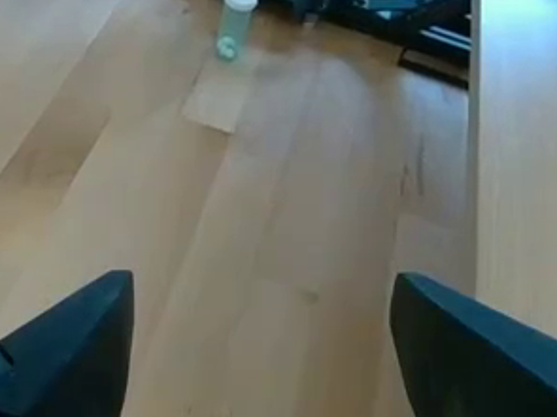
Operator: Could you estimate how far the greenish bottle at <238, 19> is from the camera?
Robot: 0.511 metres
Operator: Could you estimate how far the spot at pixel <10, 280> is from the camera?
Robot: 0.365 metres
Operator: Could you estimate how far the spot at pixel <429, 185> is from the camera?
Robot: 0.514 metres
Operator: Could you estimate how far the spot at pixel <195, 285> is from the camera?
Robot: 0.399 metres
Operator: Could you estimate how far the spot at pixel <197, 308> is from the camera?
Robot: 0.391 metres
